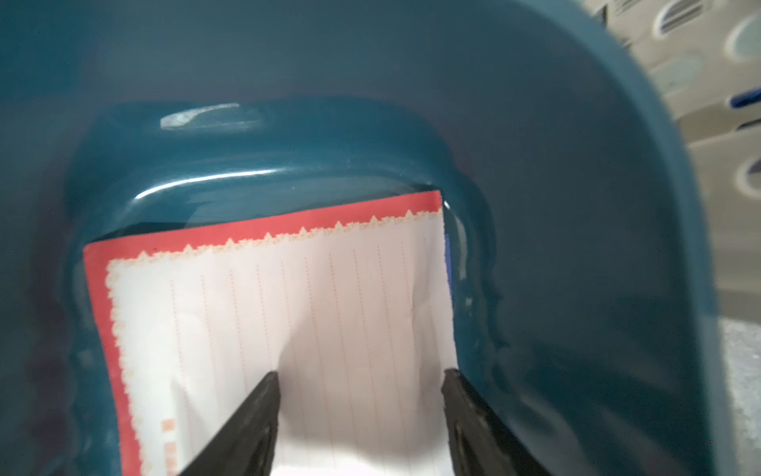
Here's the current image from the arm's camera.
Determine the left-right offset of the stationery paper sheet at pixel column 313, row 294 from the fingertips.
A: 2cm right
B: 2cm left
B
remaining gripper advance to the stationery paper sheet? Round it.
2cm
